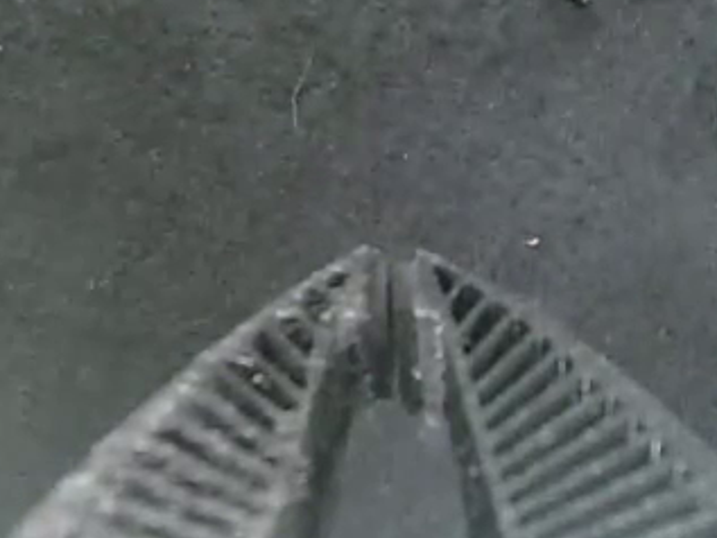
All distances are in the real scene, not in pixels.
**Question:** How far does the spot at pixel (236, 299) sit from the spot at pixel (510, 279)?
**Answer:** roughly 4.9 cm

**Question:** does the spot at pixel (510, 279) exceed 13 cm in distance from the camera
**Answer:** yes

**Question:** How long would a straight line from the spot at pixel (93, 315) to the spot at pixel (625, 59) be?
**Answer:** Roughly 10.7 cm.

